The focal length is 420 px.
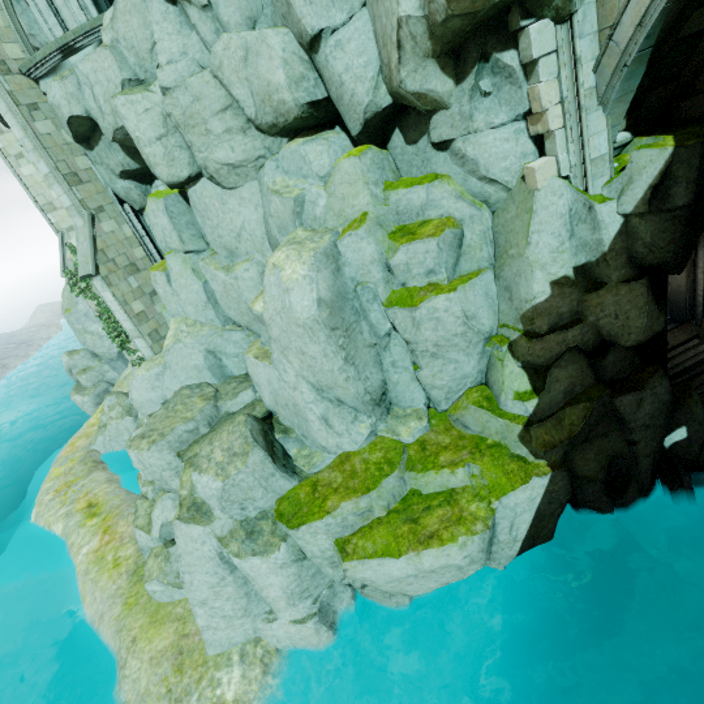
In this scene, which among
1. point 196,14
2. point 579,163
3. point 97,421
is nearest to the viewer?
point 579,163

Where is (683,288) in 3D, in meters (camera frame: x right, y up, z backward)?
(9.69, 1.83, -11.90)

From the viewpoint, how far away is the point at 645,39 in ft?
21.4

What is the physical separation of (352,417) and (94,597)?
36.9ft

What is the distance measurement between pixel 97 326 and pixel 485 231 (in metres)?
27.5

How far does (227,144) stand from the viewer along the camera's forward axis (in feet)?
37.0

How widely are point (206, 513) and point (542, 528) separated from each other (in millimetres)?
7931

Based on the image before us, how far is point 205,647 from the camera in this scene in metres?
10.4

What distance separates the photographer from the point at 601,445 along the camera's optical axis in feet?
30.7

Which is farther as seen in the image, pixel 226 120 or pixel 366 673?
pixel 226 120

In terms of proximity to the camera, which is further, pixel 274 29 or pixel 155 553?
pixel 155 553

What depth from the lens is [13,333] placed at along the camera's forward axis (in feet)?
222

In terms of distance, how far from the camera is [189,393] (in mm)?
13904

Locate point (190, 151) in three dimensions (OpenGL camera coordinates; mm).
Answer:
(-4449, 5540, -11869)

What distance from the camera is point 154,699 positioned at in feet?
33.5

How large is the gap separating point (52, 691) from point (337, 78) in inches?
741

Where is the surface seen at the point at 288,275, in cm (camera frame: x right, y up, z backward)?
(-138, 167, -929)

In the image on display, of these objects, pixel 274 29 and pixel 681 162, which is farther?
pixel 274 29

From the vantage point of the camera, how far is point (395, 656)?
9774 millimetres

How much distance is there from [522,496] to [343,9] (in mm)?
10851

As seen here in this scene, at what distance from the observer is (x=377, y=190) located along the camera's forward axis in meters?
10.1

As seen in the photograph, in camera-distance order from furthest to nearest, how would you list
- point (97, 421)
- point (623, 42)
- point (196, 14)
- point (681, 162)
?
1. point (97, 421)
2. point (196, 14)
3. point (681, 162)
4. point (623, 42)

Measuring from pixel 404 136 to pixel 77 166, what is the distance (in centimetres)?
1156
